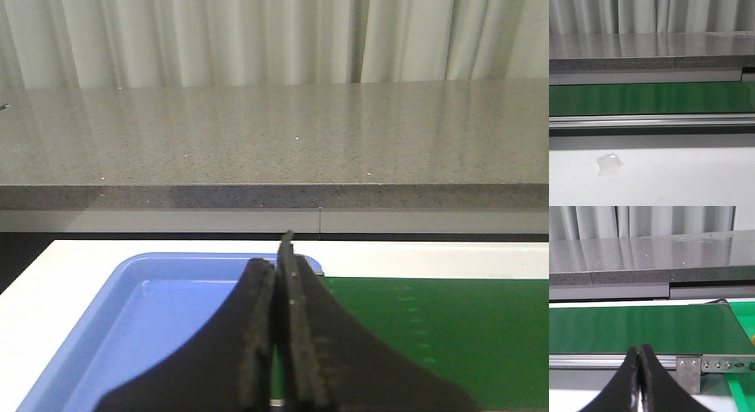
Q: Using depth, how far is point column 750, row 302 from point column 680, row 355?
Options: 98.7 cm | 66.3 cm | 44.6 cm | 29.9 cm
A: 29.9 cm
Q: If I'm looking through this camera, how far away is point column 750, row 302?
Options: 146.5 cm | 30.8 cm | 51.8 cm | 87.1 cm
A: 51.8 cm
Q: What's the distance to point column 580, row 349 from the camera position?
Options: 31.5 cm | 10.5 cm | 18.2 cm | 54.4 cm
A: 31.5 cm
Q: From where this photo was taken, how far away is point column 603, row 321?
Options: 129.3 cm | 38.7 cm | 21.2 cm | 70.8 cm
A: 38.7 cm
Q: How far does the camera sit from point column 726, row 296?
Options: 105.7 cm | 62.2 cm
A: 62.2 cm
